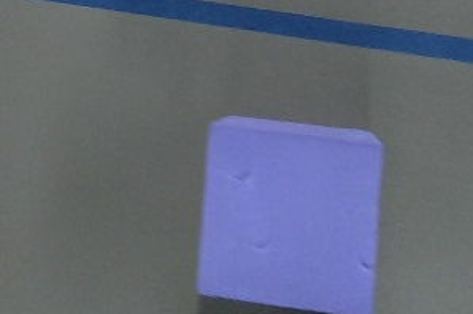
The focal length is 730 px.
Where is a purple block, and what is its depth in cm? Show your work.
Pixel: (289, 187)
Edge pixels: (203, 209), (377, 222)
Apparent size = √((377 − 203)² + (222 − 209)²) = 174 px
True size ≈ 6.1 cm
Distance = focal length × true size / apparent size = 730 × 6.1 / 174 = 25.6 cm
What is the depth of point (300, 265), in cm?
25.7
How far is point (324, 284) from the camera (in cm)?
25.6
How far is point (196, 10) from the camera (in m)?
0.323
